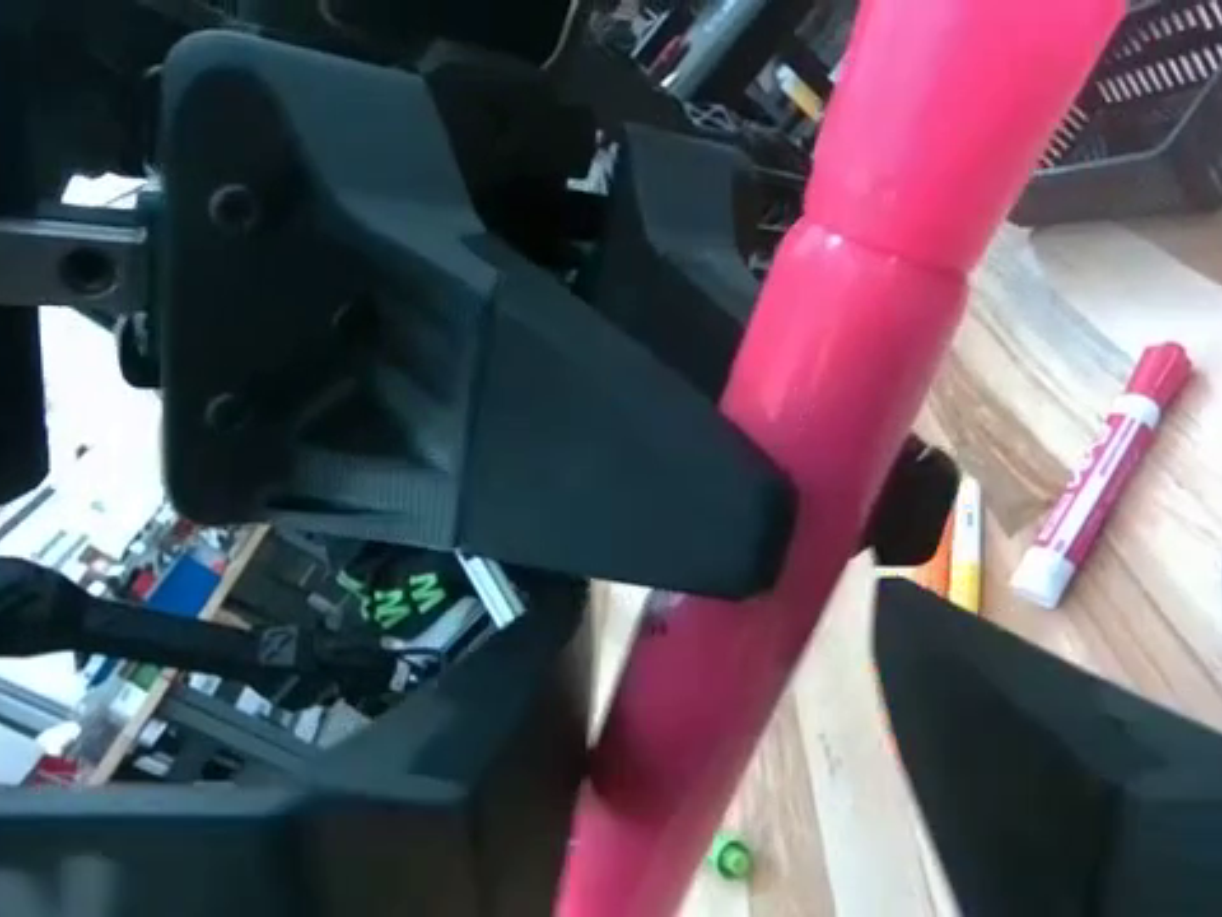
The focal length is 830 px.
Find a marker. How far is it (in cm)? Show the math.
Pixel: (1073, 523)
Endpoints: (1029, 600), (1177, 344)
Size in the image = sqrt((1177 - 1029)^2 + (600 - 344)^2) = 296 px
Physical size ≈ 12.1 cm
Distance = focal length * physical size / size in the image = 830 * 12.1 / 296 = 33.9 cm
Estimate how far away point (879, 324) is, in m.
0.066
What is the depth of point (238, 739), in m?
3.280
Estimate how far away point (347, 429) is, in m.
0.103
